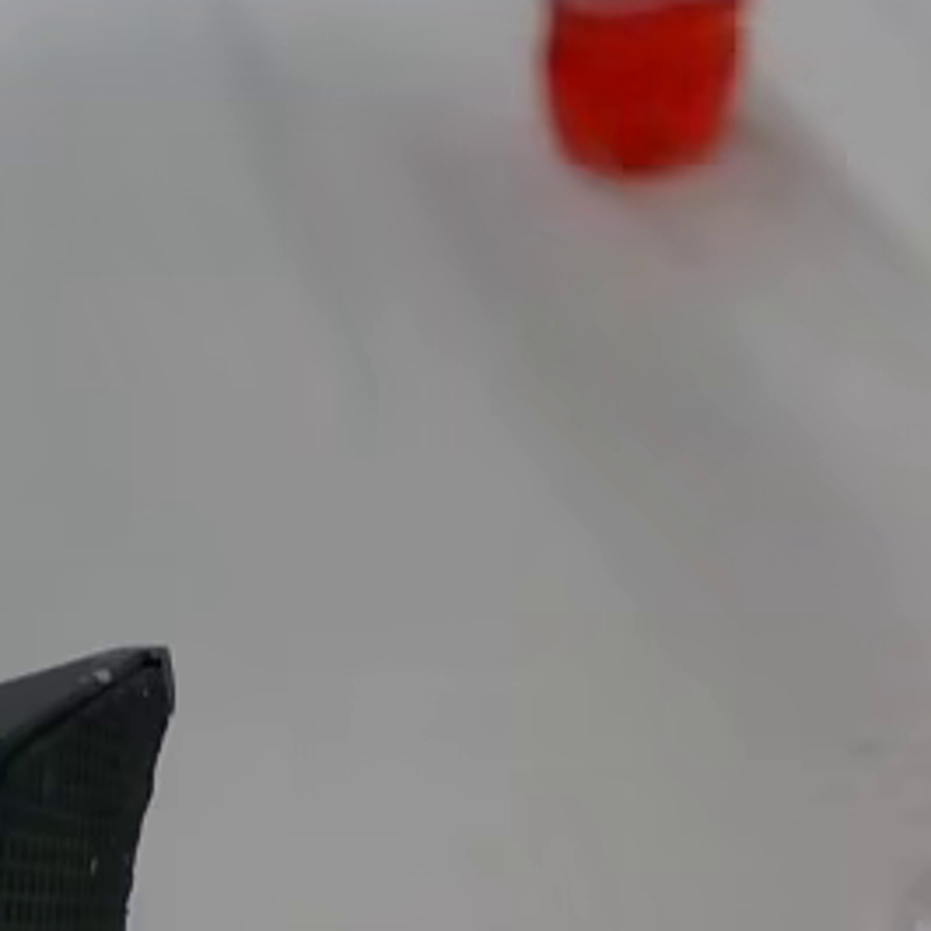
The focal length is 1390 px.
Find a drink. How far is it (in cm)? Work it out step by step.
Pixel: (645, 29)
Endpoints: (547, 61), (736, 61)
Span in pixels = 736 - 547 = 189 px
Real span ≈ 5.3 cm
Depth = focal length * real span / span in pixels = 1390 * 5.3 / 189 = 39.0 cm
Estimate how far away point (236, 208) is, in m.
0.400
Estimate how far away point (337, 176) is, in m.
0.408
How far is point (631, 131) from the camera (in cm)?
39.7
